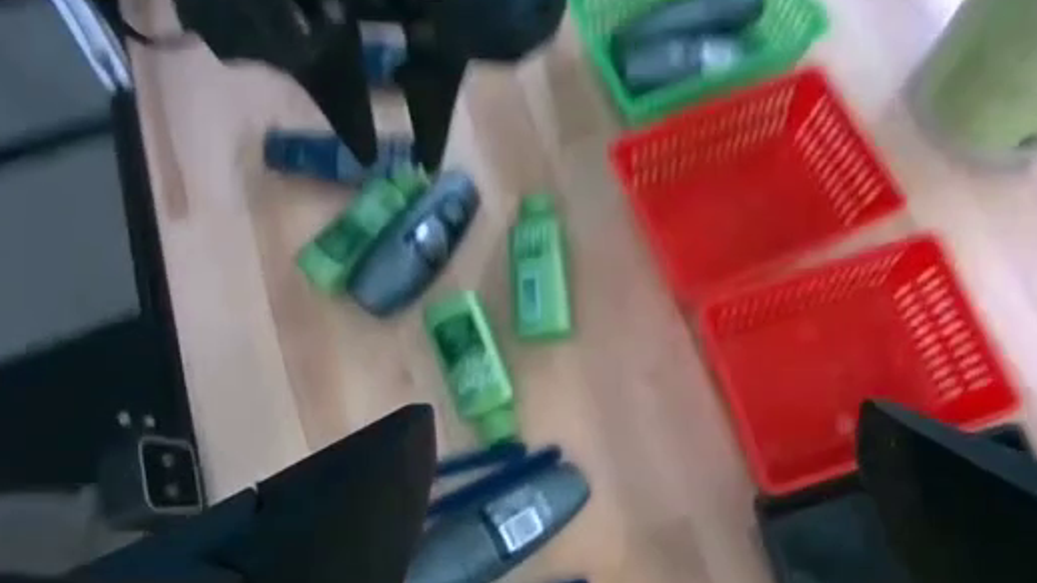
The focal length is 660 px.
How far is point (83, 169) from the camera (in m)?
0.47
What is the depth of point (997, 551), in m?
0.08
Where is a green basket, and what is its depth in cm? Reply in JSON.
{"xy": [623, 3], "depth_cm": 45.9}
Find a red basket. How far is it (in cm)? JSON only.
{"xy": [755, 177], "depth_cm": 45.4}
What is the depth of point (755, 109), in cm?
42.6
